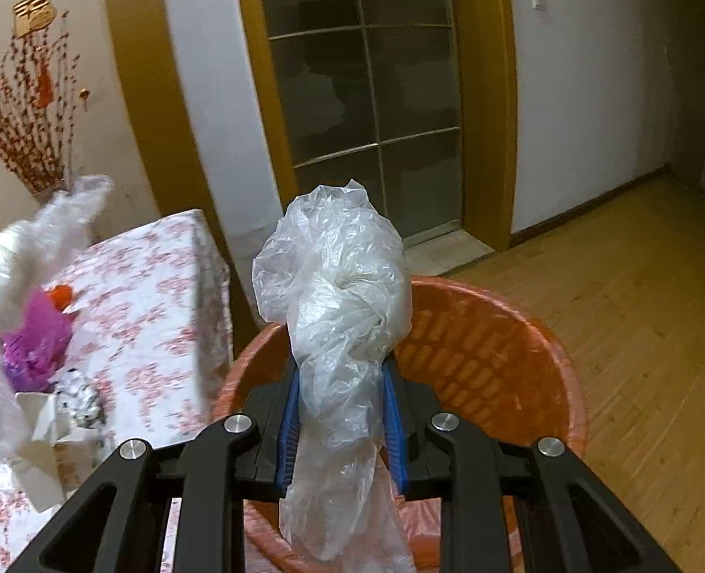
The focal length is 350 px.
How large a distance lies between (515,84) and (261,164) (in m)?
1.08

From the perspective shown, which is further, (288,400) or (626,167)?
(626,167)

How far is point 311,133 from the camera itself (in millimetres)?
1282

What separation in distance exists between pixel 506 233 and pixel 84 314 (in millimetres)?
1700

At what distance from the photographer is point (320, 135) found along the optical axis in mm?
1301

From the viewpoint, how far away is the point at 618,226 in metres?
1.75

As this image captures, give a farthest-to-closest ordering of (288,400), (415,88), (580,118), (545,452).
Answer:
1. (580,118)
2. (415,88)
3. (288,400)
4. (545,452)

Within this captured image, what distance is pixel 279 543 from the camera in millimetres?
169

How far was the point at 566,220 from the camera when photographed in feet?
5.97

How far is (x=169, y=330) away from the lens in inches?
12.80

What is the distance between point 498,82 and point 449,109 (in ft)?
1.02

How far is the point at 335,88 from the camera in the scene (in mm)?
1217

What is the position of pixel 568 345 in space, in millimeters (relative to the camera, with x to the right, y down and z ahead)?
(823, 233, 1148)

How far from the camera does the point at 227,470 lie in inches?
2.52

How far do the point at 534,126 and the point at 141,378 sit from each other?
1722 millimetres

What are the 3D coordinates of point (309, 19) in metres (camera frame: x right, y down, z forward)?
(-0.153, -0.979, 1.020)

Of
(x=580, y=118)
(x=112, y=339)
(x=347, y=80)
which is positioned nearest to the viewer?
(x=112, y=339)

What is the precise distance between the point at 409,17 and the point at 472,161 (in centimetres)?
75.2

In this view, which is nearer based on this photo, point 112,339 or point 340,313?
point 340,313

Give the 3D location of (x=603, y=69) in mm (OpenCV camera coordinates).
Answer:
(1491, -1236, 1372)

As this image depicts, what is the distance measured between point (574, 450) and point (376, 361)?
18.5 centimetres

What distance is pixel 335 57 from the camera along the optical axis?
3.756ft

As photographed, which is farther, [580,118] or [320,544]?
[580,118]
